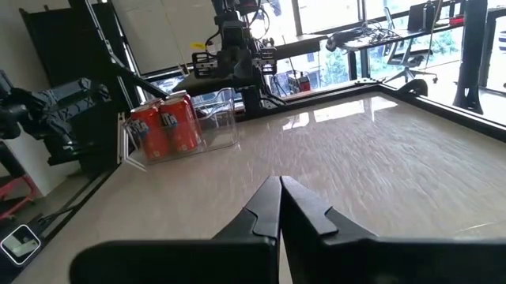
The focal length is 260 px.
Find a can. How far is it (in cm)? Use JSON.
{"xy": [146, 119], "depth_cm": 58.1}
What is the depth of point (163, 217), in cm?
40.3
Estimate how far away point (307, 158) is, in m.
0.479
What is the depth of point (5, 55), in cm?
212.3
